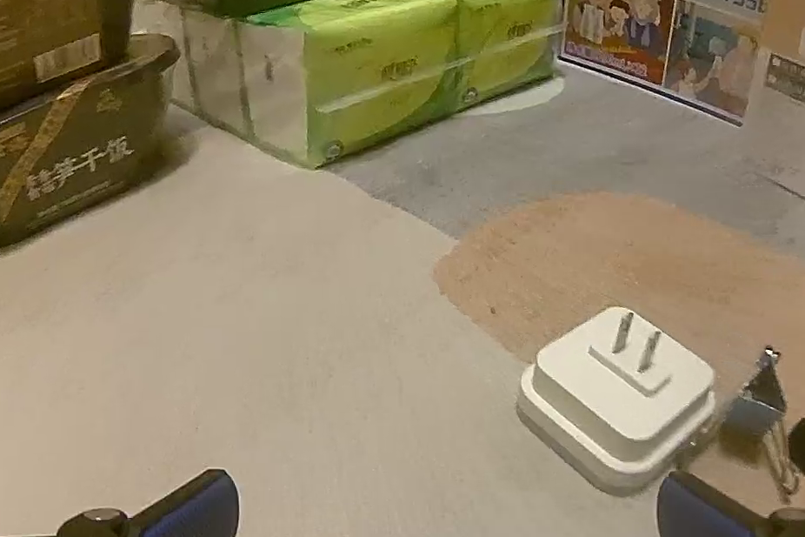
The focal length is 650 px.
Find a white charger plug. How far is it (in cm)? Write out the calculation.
Pixel: (614, 392)
Endpoints: (557, 339), (678, 448)
Apparent size = √((678 - 557)² + (448 - 339)²) = 163 px
Real size ≈ 6.1 cm
Depth = focal length × real size / apparent size = 650 × 6.1 / 163 = 24.3 cm
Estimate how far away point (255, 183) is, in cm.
38.9
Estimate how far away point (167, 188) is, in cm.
38.4
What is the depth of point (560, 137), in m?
0.45
